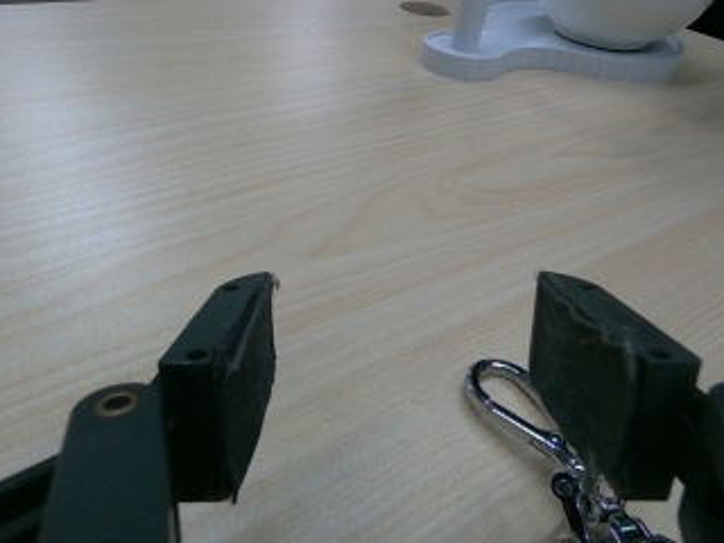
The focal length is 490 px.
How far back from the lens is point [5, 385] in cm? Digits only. 13.3
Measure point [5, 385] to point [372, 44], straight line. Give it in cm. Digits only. 33.1
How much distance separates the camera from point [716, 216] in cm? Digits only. 23.6
